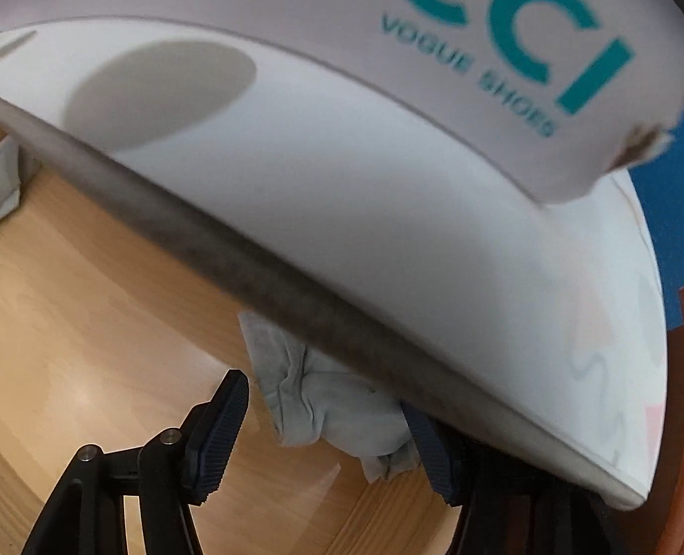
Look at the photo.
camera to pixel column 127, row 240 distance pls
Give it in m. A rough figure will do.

Approximately 0.16 m

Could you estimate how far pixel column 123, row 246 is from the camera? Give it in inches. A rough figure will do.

Approximately 6 in

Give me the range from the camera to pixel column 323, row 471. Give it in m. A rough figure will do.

Approximately 0.14 m

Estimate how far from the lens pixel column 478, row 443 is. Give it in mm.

Approximately 68 mm

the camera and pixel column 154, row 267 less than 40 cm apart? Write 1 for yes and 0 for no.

1

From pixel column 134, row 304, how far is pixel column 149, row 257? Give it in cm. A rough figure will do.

Approximately 3 cm

